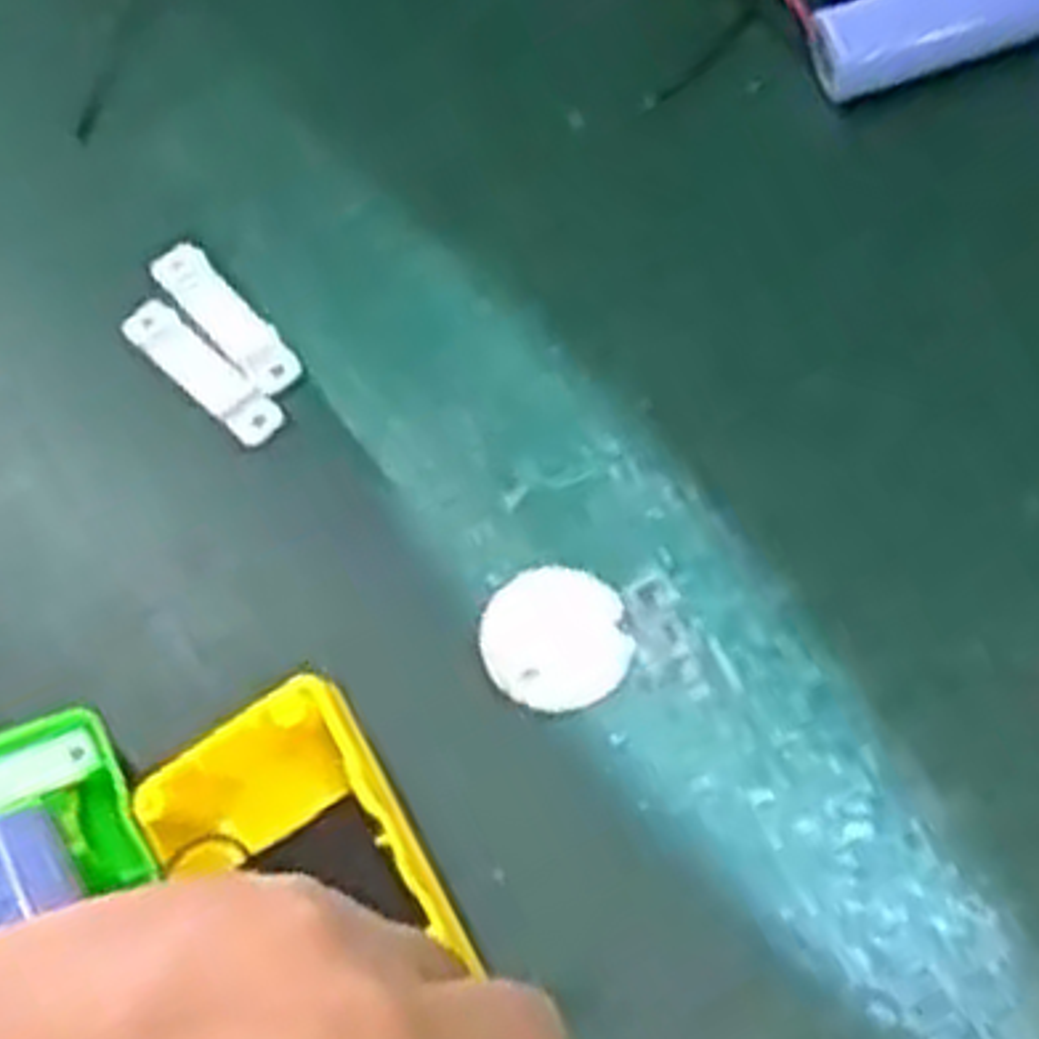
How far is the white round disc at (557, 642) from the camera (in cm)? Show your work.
Endpoints: (477, 645), (637, 645)
True span ≈ 3.0 cm
Apparent span = 637 − 477 = 160 px
Focal length ≈ 1910 px
Depth = focal length × true span ÷ apparent span = 1910 × 3.0 ÷ 160 = 35.8 cm
